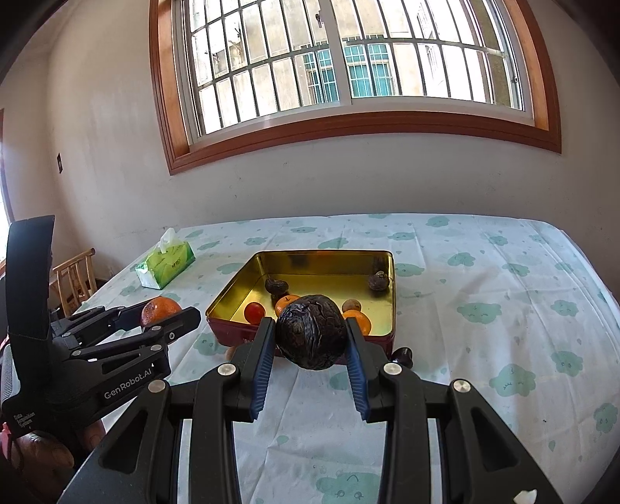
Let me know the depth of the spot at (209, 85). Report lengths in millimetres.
839 mm
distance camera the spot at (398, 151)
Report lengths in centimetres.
62.0 cm
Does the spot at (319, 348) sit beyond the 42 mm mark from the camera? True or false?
True
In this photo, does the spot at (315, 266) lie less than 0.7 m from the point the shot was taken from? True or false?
True
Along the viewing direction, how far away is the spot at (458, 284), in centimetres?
33.0 cm
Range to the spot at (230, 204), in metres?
0.887 m
